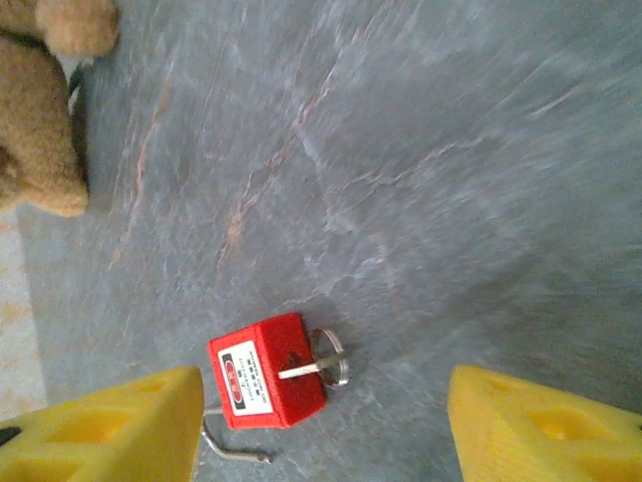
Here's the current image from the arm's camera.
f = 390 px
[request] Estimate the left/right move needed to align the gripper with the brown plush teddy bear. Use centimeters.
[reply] left: 22.0 cm
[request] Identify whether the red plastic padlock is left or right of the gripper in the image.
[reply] left
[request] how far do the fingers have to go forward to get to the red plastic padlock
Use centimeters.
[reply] 4.8 cm
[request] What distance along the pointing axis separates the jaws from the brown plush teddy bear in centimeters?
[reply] 22.5 cm
